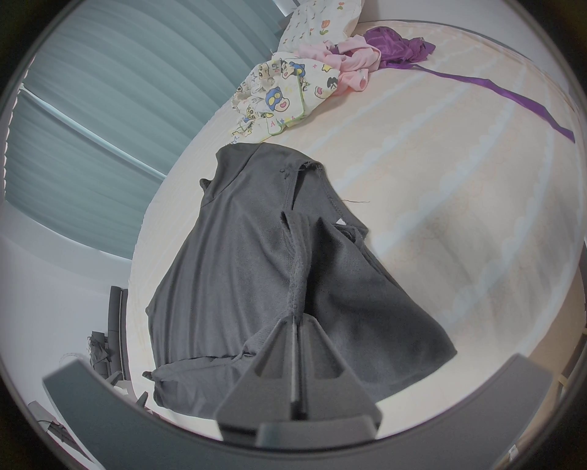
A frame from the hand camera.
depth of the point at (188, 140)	115.0 cm
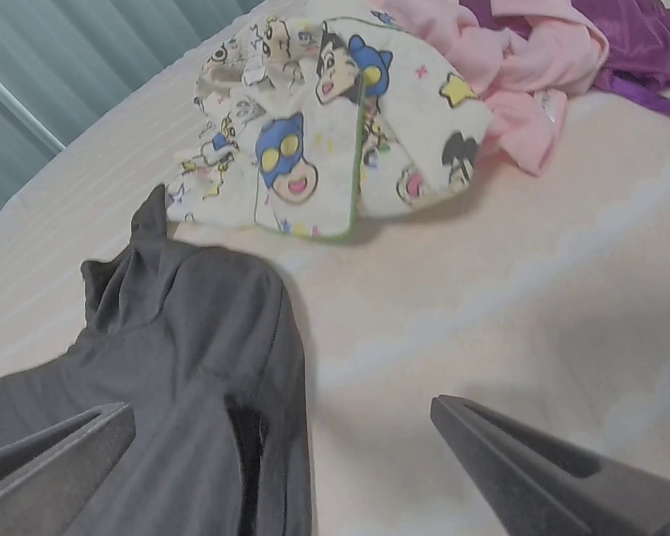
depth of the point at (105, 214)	36.7 cm
